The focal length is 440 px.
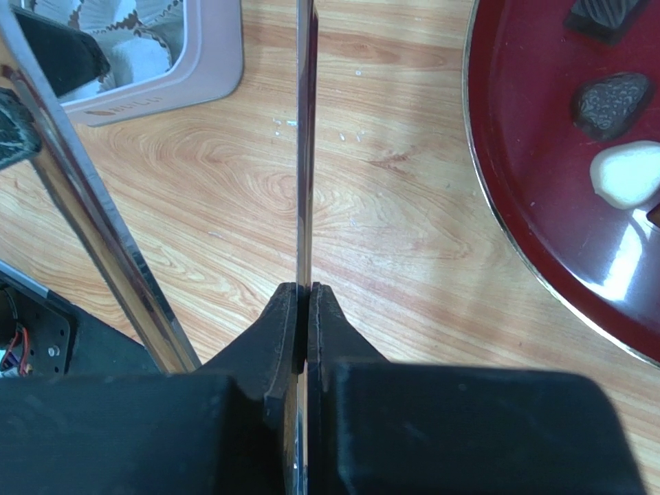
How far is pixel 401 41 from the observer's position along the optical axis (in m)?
0.266

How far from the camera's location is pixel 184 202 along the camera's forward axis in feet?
1.127

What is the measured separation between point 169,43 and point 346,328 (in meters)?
0.289

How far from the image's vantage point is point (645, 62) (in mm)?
218

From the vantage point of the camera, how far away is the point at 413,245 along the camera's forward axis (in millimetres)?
273

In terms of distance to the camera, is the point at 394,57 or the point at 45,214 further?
the point at 45,214

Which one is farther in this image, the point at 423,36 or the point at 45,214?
the point at 45,214

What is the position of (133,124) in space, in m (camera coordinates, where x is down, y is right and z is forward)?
(-0.104, -0.165, 0.361)

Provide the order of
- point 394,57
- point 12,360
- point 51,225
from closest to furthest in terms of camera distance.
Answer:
point 394,57, point 51,225, point 12,360

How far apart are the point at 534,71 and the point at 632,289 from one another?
0.121 meters

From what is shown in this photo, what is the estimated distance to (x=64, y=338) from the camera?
1.325 ft

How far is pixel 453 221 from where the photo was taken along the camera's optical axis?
0.263 meters

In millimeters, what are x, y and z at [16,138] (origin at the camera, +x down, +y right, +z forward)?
(-23, -65, 87)

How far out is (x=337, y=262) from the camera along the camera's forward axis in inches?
11.59

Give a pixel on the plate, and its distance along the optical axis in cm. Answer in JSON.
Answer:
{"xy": [528, 207], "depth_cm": 24.2}

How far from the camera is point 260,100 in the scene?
30.8 centimetres

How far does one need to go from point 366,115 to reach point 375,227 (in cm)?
7.0

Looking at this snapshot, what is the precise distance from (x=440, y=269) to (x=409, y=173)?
0.060 meters
